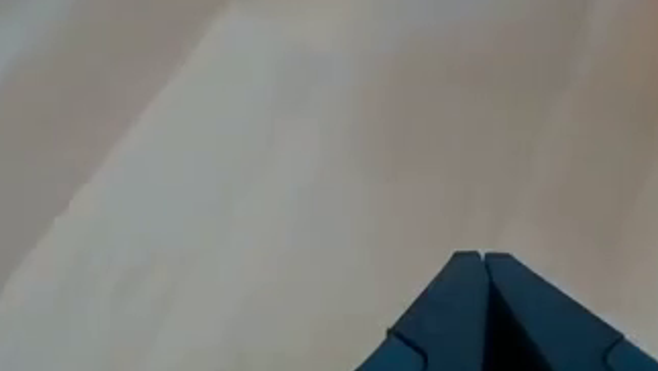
What's nearer the camera in this picture, pixel (400,84) or pixel (402,341)? Answer in JSON. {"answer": "pixel (402,341)"}
Estimate the distance between the camera and pixel (638,45). Measure in inches. Answer in JSON. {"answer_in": 11.8}
For this image, determine the depth of pixel (78,13). Measure in inches. Answer in JSON. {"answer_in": 10.1}
what depth is pixel (406,351) at
Measure in inches. Answer in JSON. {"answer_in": 2.8}
